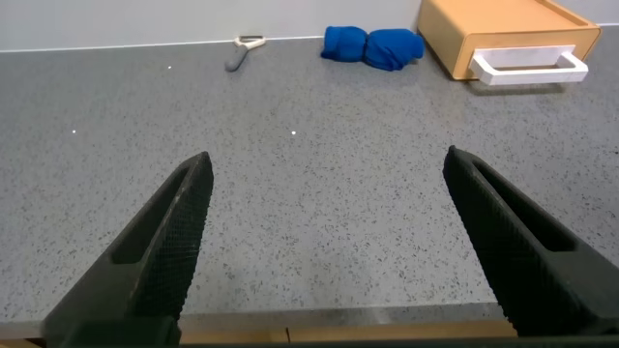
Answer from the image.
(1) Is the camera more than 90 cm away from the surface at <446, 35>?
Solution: Nope.
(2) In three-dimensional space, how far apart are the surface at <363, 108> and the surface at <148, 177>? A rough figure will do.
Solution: About 30 cm.
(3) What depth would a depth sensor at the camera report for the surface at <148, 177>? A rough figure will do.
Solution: About 37 cm.
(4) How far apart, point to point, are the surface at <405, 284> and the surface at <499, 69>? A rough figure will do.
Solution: About 40 cm.
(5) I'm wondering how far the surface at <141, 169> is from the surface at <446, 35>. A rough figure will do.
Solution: About 51 cm.
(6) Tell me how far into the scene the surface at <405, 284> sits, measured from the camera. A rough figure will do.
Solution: About 27 cm.
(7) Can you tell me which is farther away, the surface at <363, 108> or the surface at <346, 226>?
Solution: The surface at <363, 108>.
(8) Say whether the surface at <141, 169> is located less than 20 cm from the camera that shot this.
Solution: Nope.
